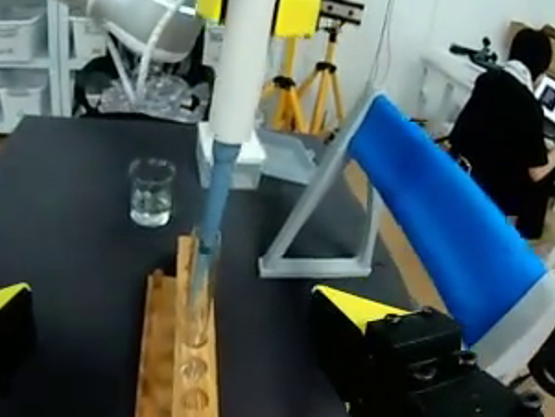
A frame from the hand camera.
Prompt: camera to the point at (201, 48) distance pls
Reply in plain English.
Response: It's 155 cm away.

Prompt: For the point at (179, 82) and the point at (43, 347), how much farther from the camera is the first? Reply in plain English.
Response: Roughly 127 cm.

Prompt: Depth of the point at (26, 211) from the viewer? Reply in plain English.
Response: 50 cm or so.

